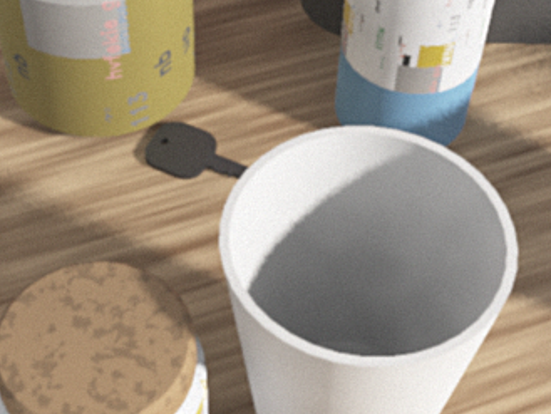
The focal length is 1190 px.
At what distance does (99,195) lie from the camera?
0.506 metres

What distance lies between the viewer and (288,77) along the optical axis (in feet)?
1.811

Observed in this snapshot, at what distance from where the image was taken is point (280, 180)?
0.387 meters

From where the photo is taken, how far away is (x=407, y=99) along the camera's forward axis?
0.496m

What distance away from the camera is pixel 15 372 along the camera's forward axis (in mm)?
344

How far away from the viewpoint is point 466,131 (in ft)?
1.755

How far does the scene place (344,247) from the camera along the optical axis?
1.388 ft

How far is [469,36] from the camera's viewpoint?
476 millimetres
